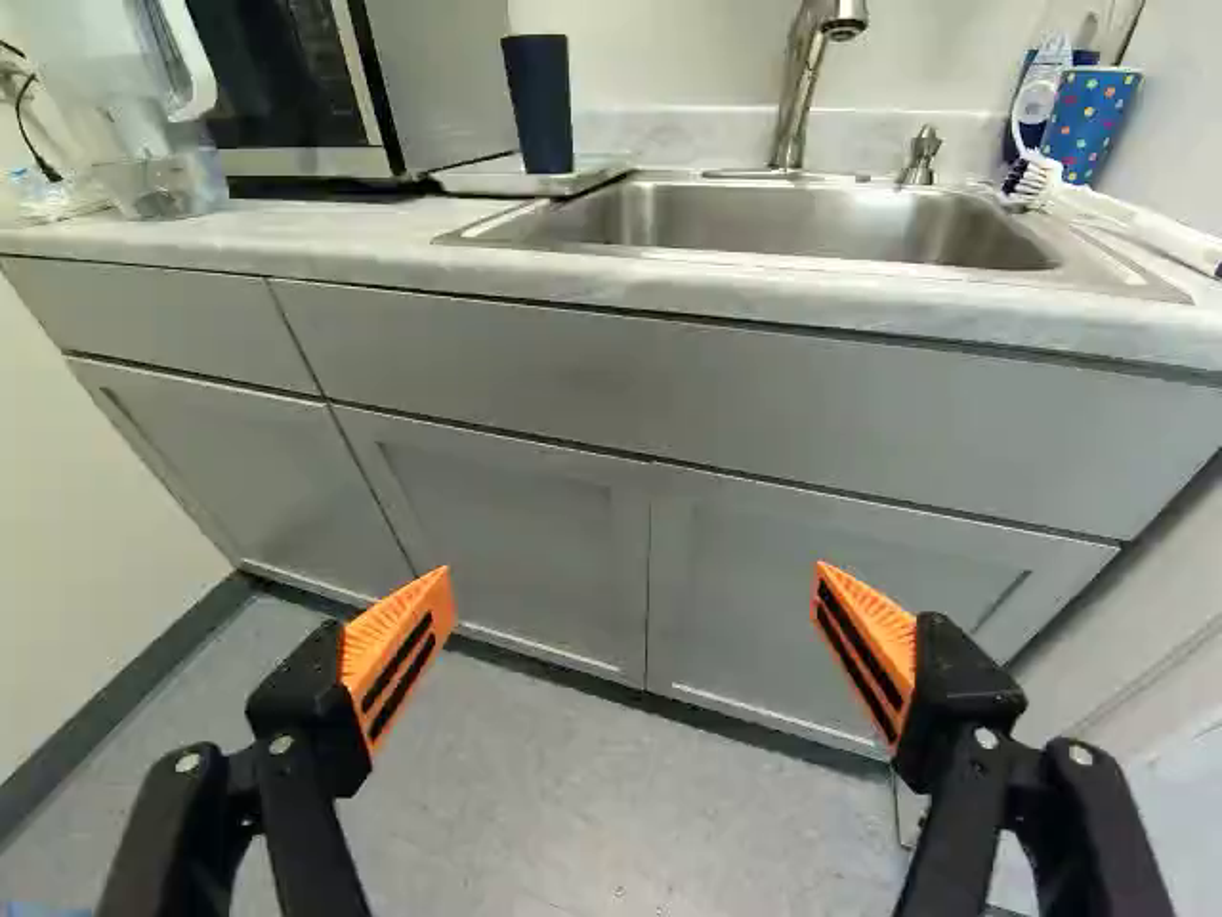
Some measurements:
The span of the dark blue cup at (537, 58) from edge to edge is 2.7 inches.
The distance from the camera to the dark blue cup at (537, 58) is 20.8 inches.
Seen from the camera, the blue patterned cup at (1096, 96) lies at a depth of 20.2 inches.
